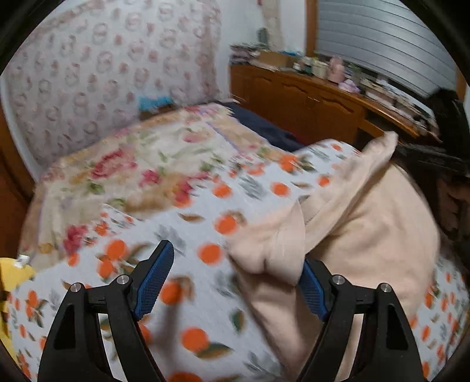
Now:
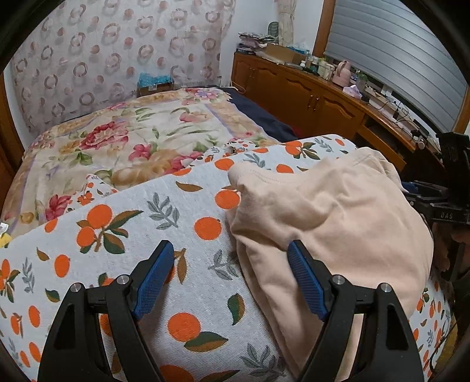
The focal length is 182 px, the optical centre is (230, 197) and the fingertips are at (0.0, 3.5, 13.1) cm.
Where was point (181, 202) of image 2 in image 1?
[186, 232]
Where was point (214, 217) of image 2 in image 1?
[215, 243]
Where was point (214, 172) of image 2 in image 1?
[213, 201]
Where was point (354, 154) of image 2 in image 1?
[352, 159]
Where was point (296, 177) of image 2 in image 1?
[292, 193]
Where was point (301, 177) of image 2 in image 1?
[297, 192]
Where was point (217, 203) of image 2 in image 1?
[217, 230]
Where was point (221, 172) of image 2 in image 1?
[219, 199]
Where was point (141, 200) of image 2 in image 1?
[151, 233]
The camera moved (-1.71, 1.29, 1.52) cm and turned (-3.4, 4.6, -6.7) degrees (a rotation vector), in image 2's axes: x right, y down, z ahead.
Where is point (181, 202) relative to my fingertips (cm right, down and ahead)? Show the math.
Match in image 1: (186, 232)
Lens distortion: small
Corrected for the turn = (186, 232) rotated by (3.4, -4.6, 6.7) degrees = (167, 215)
Parallax in x = 167 - 181 = -14 px
Pixels from centre = 167 - 230 = -63 px
Depth = (focal length * move right - pixels from centre * move ahead) / parallax = (182 * (-1.71) - (-63) * 1.52) / (-14) = (-311.22 - (-95.76)) / (-14) = -215.46 / (-14) = 15.4 cm
Right of the camera = (x - centre x) * depth / focal length = (181 - 230) * 15.4 / 182 = -4.1 cm
Down from the camera = (y - centre y) * depth / focal length = (202 - 197) * 15.4 / 182 = 0.4 cm
From the fingertips = (right, down, depth) - fingertips = (-4.1, 0.4, 15.4) - (0.0, 3.5, 13.1) = (-4.1, -3.1, 2.3) cm
Between the fingers? no
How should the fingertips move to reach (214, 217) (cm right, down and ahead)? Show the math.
Match in image 1: (215, 243)
Lens distortion: small
Corrected for the turn = (215, 243) rotated by (3.4, -4.6, 6.7) degrees = (196, 229)
Parallax in x = 196 - 214 = -18 px
Pixels from centre = 196 - 230 = -34 px
Depth = (focal length * move right - pixels from centre * move ahead) / parallax = (182 * (-1.71) - (-34) * 1.52) / (-18) = (-311.22 - (-51.68)) / (-18) = -259.54 / (-18) = 14.4 cm
Right of the camera = (x - centre x) * depth / focal length = (214 - 230) * 14.4 / 182 = -1.3 cm
Down from the camera = (y - centre y) * depth / focal length = (217 - 197) * 14.4 / 182 = 1.6 cm
From the fingertips = (right, down, depth) - fingertips = (-1.3, 1.6, 14.4) - (0.0, 3.5, 13.1) = (-1.3, -1.9, 1.3) cm
Between the fingers? no
